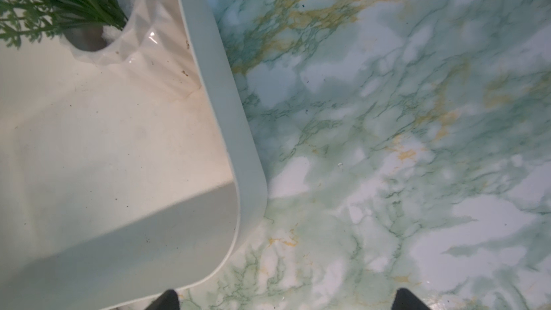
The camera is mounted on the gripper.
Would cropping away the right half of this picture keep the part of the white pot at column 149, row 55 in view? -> Yes
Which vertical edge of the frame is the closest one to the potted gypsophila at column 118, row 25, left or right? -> Left
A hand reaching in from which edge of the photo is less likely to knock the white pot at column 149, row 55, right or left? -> Right
